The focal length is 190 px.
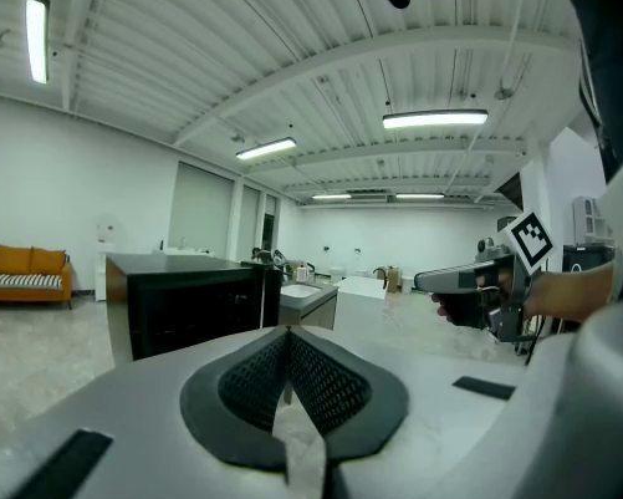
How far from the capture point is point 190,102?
1.77 meters

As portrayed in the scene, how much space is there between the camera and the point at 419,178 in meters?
3.97

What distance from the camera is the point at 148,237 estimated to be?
8.085ft

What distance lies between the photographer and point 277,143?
243.4 cm

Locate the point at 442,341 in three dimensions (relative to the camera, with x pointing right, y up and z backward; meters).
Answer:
(1.760, -1.237, -2.189)

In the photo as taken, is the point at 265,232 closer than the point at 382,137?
No

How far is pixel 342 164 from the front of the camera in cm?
384.5

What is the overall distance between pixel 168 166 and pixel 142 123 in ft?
2.92

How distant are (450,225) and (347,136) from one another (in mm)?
3833

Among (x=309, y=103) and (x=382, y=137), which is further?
(x=382, y=137)

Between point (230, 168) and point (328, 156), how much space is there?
2.20 meters

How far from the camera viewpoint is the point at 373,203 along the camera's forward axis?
5037 millimetres

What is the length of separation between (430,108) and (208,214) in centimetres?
431.7

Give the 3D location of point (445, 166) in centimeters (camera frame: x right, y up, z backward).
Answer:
(277.1, 161.9, -324.8)

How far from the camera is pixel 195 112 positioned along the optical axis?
78.66 inches

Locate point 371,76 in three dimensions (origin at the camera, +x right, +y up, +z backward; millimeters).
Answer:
(688, 1781, -1494)

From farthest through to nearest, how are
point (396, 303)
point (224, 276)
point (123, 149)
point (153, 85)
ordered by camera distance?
point (396, 303) > point (123, 149) > point (153, 85) > point (224, 276)

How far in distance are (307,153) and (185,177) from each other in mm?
2494

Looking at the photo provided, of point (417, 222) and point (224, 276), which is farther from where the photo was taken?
point (417, 222)

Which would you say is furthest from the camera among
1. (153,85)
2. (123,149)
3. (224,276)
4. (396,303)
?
(396,303)

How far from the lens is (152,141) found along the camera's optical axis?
2252 mm

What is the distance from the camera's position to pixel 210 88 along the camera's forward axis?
159.6 cm

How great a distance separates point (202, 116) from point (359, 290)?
11.068ft
